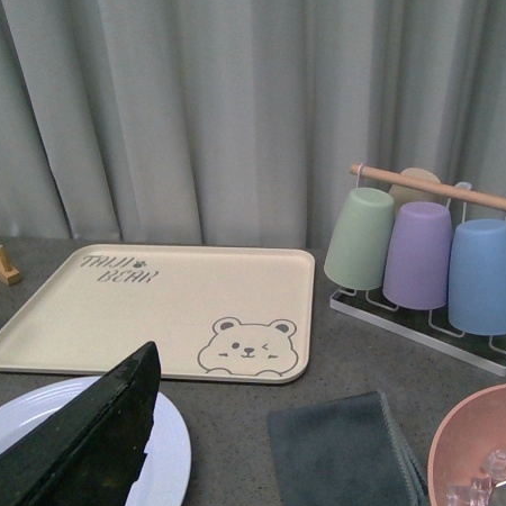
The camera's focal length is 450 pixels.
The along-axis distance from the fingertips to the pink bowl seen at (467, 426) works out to 0.158 m.
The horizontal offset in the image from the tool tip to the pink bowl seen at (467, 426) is 0.123 m to the right.
